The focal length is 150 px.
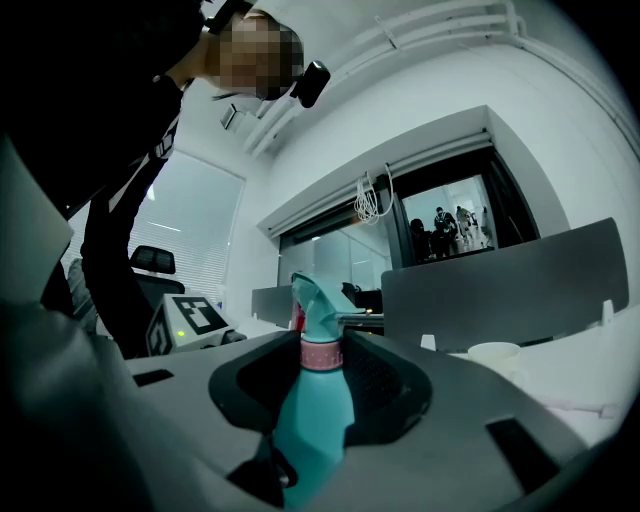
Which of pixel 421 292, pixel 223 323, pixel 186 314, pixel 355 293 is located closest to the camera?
pixel 186 314

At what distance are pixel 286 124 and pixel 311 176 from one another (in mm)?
1273

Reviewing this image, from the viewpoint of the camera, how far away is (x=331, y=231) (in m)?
1.504

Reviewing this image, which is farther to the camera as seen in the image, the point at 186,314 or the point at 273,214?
the point at 273,214

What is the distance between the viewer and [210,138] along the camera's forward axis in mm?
1339

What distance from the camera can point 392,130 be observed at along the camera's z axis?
70.6 cm

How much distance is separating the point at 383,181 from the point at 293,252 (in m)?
1.252

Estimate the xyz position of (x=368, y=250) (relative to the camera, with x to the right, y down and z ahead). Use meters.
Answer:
(0.380, -0.053, 1.188)

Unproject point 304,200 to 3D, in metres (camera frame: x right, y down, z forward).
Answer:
(-0.147, -0.494, 1.271)

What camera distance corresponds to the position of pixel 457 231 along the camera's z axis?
78.5cm

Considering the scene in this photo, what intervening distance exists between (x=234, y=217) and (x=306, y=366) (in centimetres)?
178.9

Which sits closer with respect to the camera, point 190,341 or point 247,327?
point 190,341

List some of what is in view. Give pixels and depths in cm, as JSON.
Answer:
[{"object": "pink collar", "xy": [322, 355], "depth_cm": 8.8}]

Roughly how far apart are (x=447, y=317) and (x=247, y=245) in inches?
68.28

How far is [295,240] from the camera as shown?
73.47 inches

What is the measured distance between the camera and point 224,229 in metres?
1.426

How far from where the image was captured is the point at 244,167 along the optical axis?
1655 mm

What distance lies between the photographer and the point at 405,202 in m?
1.039
